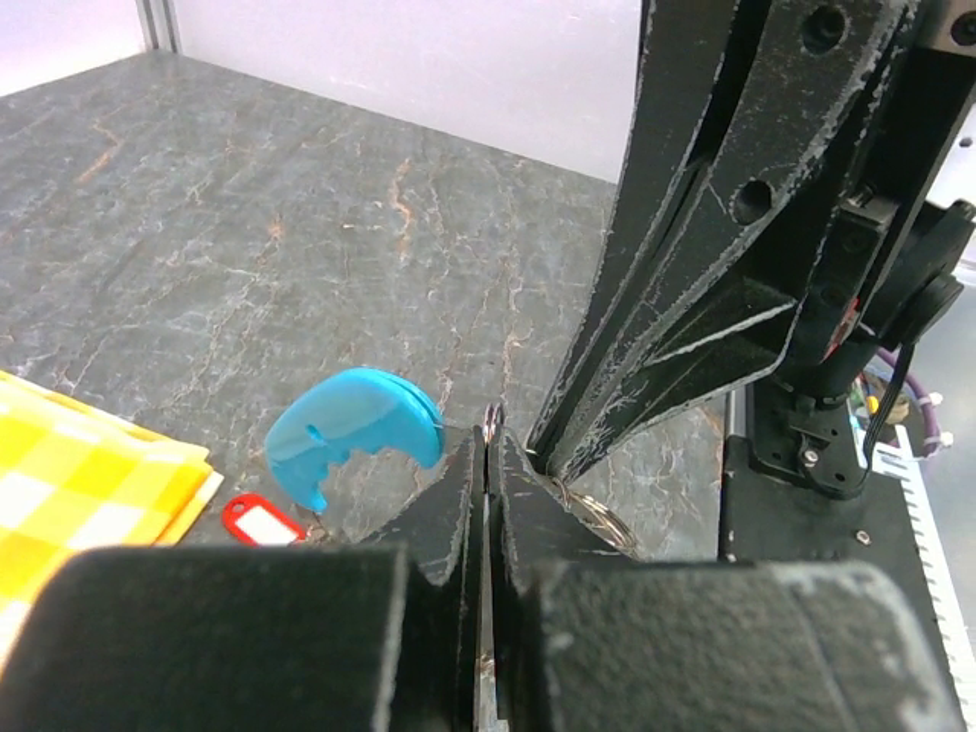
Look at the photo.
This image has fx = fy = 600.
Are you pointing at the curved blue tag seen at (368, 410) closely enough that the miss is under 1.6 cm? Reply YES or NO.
NO.
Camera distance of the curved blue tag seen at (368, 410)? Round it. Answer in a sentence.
The depth at the curved blue tag seen at (368, 410) is 16 cm.
